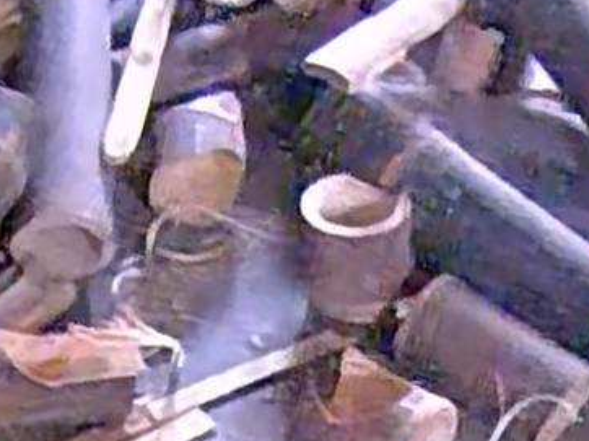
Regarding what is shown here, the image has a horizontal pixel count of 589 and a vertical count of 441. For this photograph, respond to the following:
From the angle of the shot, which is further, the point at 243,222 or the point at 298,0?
the point at 298,0

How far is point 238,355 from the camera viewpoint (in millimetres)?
919

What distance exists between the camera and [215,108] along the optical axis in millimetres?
1067

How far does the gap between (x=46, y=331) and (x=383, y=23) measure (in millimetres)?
332

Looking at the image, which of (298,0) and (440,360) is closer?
(440,360)

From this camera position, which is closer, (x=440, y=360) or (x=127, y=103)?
(x=440, y=360)

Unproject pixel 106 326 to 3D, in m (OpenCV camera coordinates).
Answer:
(-0.128, 0.072, 0.869)

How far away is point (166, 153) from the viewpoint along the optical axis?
1.028 meters

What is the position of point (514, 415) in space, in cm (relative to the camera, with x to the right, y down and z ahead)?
(15.0, 13.3, 87.5)

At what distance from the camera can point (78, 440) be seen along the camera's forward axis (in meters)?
0.820

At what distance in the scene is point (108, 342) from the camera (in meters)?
0.868

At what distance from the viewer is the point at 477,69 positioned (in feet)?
3.675

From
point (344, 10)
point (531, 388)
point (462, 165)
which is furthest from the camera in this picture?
point (344, 10)

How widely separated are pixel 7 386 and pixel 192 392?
0.131 metres

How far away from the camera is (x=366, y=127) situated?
3.434 ft

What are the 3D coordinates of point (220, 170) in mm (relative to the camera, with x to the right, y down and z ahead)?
(-59, -40, 1030)

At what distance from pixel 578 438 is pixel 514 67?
36.5 cm

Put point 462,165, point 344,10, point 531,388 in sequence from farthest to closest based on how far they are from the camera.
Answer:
point 344,10, point 462,165, point 531,388

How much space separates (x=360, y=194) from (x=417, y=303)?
90mm

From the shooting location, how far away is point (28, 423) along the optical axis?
0.821 metres

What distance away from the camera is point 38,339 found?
860mm

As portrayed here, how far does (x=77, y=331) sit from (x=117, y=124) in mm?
255

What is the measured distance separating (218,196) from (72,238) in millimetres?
136
